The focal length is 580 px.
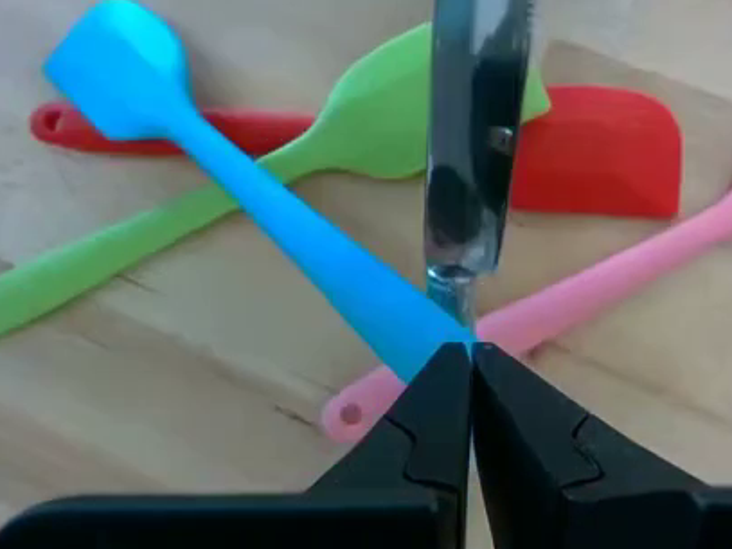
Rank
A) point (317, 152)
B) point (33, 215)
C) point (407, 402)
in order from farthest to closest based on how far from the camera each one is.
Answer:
point (33, 215), point (317, 152), point (407, 402)

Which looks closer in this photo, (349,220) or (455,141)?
(455,141)

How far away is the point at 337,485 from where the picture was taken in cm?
6.2

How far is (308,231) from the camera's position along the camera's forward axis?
0.147 m

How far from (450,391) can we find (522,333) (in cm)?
9.6

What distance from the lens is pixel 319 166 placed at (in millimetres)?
184

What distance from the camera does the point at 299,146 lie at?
0.602 ft

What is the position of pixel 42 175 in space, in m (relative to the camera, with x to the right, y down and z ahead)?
(-0.110, -0.034, 0.212)

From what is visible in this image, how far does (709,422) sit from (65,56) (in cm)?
22.4

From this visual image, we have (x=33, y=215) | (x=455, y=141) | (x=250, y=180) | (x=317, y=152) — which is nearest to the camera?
(x=455, y=141)

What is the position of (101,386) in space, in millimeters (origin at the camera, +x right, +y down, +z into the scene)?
(-87, 37, 204)

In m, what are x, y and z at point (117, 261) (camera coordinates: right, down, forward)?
(-0.079, -0.004, 0.199)

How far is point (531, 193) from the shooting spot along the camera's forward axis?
0.571ft

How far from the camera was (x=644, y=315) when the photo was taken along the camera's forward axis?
16.9 centimetres

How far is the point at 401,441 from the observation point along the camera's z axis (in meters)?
0.069

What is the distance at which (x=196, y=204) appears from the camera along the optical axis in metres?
0.193

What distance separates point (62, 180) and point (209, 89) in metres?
0.060

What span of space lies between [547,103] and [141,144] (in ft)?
0.426

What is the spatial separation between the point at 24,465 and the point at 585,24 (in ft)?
0.764

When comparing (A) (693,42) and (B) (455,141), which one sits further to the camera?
(A) (693,42)

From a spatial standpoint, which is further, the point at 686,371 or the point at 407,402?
the point at 686,371

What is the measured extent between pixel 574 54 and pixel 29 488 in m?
0.227

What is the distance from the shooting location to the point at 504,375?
89mm
